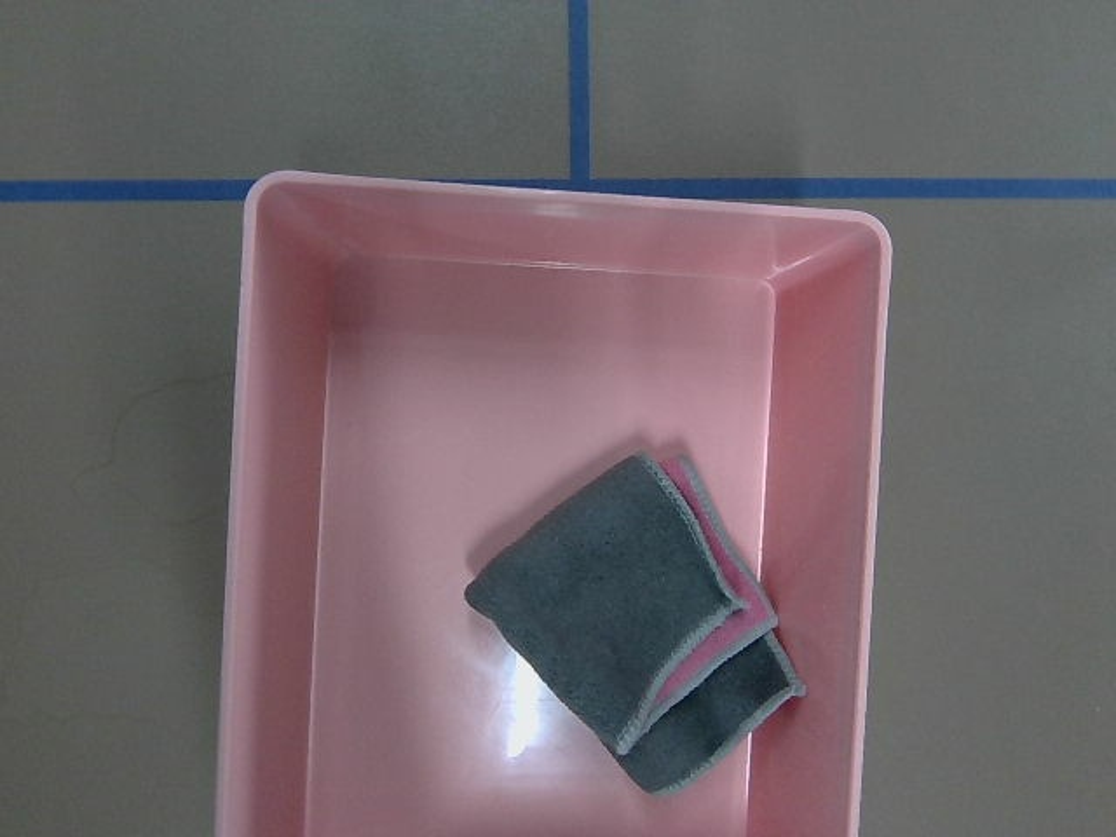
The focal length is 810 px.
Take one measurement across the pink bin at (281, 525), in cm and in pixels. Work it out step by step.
Physical size ≈ 24.7 cm
Edges: (230, 503), (873, 538)
Size in the image = sqrt((873 - 230)^2 + (538 - 503)^2) = 644 px
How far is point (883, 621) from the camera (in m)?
0.420
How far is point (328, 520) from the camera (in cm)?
40.0
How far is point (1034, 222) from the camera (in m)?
0.421
